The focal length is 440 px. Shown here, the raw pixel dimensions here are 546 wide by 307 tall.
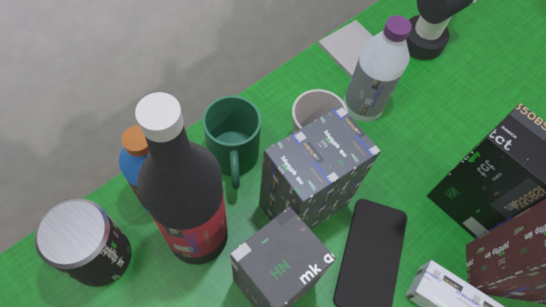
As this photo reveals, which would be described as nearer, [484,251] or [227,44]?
[484,251]

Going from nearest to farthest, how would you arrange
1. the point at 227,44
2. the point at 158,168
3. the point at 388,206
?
1. the point at 158,168
2. the point at 388,206
3. the point at 227,44

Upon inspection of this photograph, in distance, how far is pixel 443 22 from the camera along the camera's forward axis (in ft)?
2.16

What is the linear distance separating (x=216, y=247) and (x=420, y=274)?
9.89 inches

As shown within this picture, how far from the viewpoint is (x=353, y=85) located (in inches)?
24.11

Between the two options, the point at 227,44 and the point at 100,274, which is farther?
the point at 227,44

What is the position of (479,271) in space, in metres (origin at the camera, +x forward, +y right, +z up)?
(0.532, 0.250, -0.143)

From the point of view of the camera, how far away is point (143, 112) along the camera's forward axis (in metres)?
0.29

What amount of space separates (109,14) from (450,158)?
64.1 centimetres

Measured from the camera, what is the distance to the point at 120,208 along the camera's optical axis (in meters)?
0.57

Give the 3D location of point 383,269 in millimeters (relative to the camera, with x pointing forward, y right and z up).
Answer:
(552, 139, -145)

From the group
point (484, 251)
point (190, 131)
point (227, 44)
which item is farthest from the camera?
point (227, 44)

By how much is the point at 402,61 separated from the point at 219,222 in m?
0.30

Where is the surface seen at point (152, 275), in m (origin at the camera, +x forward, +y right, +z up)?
(0.540, -0.149, -0.150)

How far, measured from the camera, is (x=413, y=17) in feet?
2.33

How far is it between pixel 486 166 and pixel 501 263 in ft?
0.35

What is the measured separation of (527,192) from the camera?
1.518 feet

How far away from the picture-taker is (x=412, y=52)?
0.71 m

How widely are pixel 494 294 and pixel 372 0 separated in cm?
125.5

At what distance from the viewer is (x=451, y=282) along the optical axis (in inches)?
20.45

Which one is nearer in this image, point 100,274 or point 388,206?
point 100,274

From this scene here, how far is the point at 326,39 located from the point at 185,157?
0.44 m

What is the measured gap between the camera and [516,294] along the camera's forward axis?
1.734 ft
